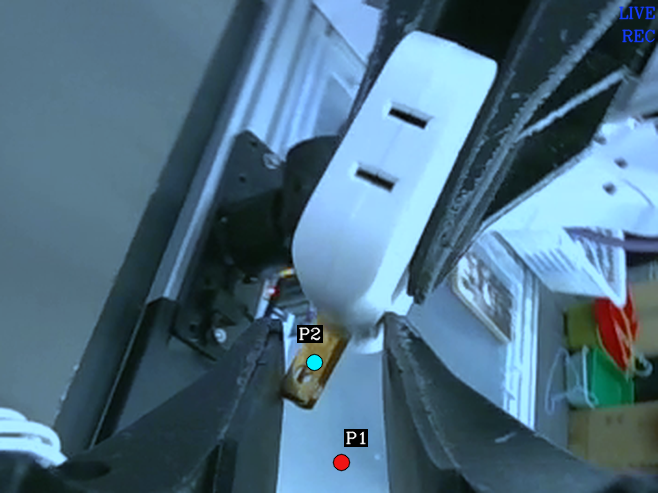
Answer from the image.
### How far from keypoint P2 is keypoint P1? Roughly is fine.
21 inches.

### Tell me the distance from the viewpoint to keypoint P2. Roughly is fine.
5 inches.

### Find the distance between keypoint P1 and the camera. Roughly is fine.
25 inches.

